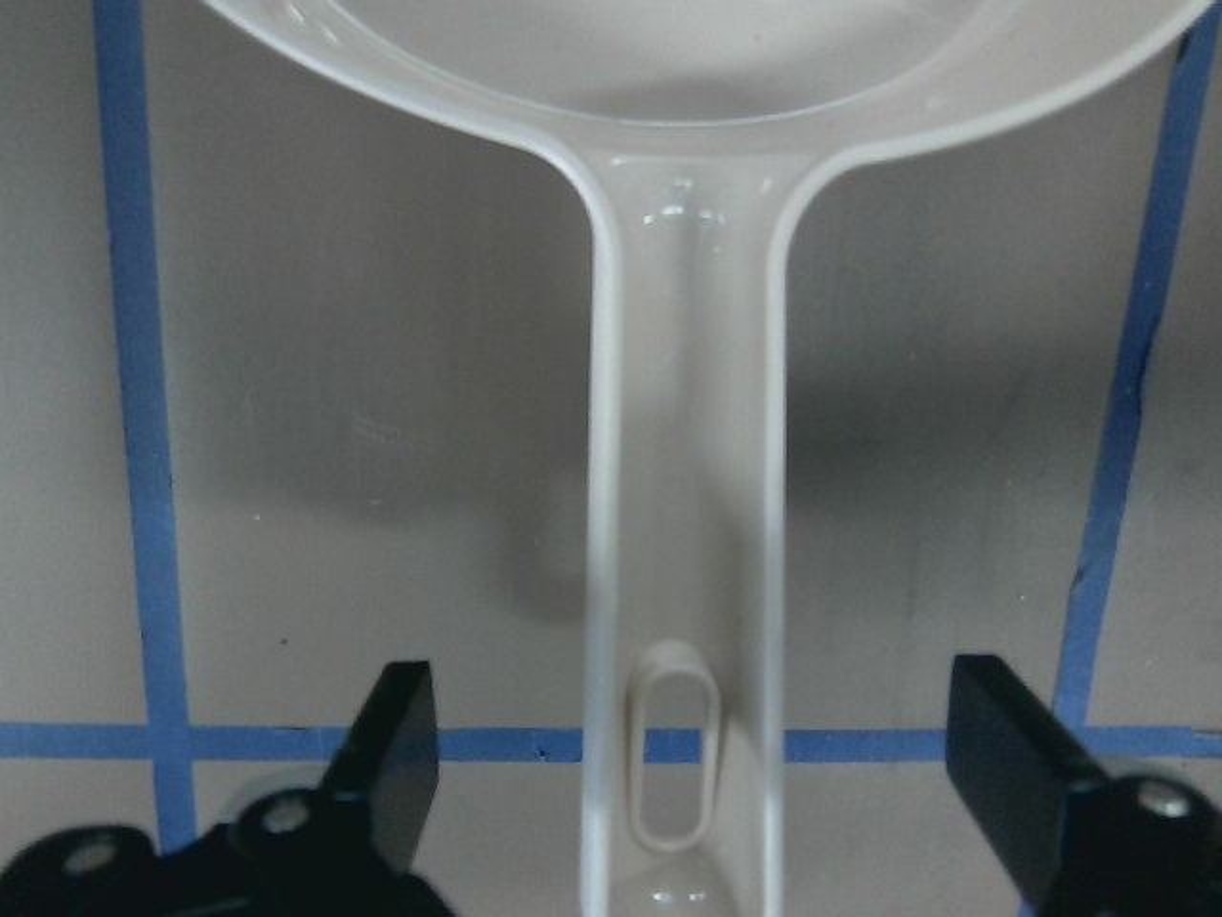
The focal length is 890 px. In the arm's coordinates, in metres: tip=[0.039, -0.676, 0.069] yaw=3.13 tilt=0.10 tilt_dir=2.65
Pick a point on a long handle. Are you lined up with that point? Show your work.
Long handle: at (684, 574)
Going straight down, the gripper lands at: (669, 596)
Error right in the picture ≈ 0.003 m
Error up in the picture ≈ 0.005 m
Picture right, in the arm's axes = (cos(yaw), sin(yaw)) = (cos(3.13), sin(3.13)) = (-1.000, 0.012)
Picture up, in the arm's axes = (-sin(yaw), cos(yaw)) = (-0.012, -1.000)
Move = error right × picture right + error up × picture up = 0.003 × (-1.000, 0.012) + 0.005 × (-0.012, -1.000) = (-0.003, -0.005) m
New position = tip + move = (0.039, -0.676) + (-0.003, -0.005) = (0.036, -0.681) m
Distance to move = √((-0.003)² + (-0.005)²) = 0.006 m
Lined up (within 0.02 m)? 0.006 < 0.02, so yes
